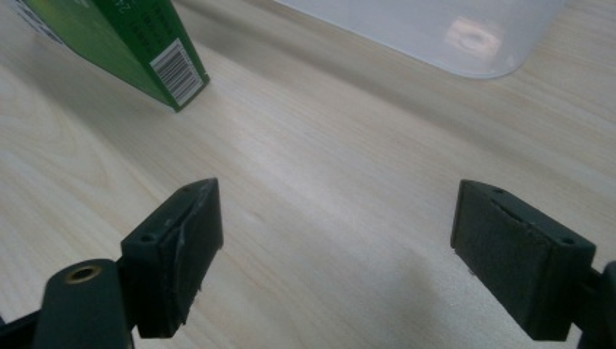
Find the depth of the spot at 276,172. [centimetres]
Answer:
~15.0 centimetres
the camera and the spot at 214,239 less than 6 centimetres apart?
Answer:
nope
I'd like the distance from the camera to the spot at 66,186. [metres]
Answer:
~0.157 metres
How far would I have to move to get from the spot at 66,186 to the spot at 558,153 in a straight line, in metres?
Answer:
~0.236 metres
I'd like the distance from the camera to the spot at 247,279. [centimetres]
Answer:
~12.7 centimetres
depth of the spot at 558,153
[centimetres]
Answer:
~14.3 centimetres
